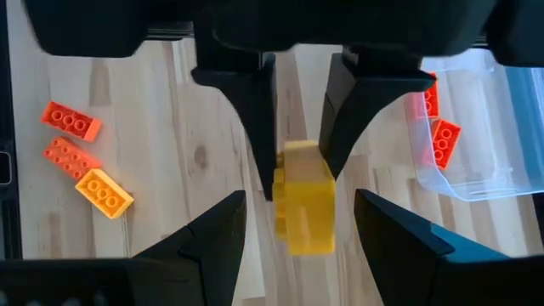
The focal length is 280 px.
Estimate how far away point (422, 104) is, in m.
0.37
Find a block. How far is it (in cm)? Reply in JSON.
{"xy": [97, 186], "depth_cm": 36.2}
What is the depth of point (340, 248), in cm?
38.9
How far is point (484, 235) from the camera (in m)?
0.40
